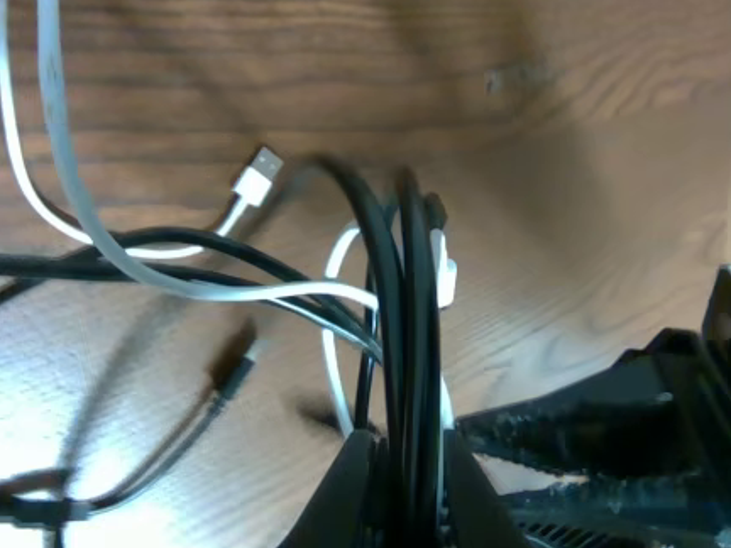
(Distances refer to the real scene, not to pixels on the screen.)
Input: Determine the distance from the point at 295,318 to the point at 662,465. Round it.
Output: Roughly 19 centimetres
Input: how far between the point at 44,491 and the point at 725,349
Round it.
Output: Roughly 26 centimetres
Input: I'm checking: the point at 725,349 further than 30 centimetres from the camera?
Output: No
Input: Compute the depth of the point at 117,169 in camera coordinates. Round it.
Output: Roughly 23 centimetres
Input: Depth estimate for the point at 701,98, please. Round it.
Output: Roughly 62 centimetres
